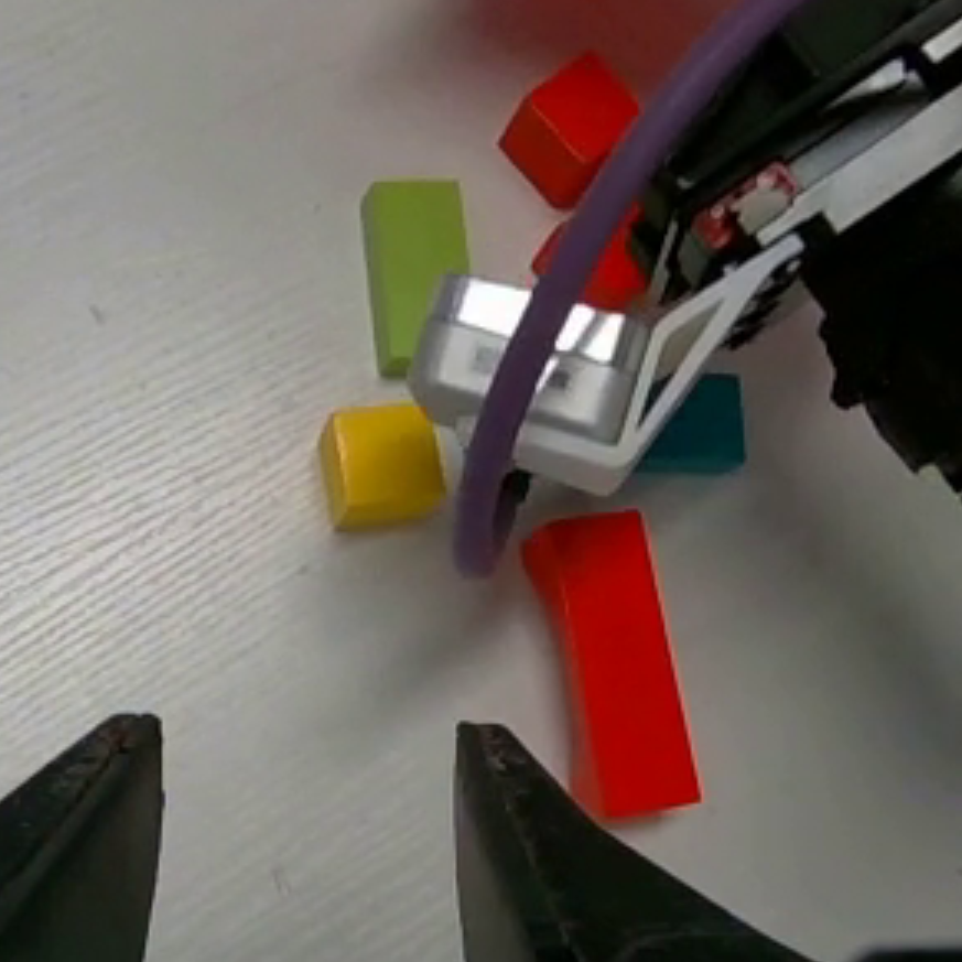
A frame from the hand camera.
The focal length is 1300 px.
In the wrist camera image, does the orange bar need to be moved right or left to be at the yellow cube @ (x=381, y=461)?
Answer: left
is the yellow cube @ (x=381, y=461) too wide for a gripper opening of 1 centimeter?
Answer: yes
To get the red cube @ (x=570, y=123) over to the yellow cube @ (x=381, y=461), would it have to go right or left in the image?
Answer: left
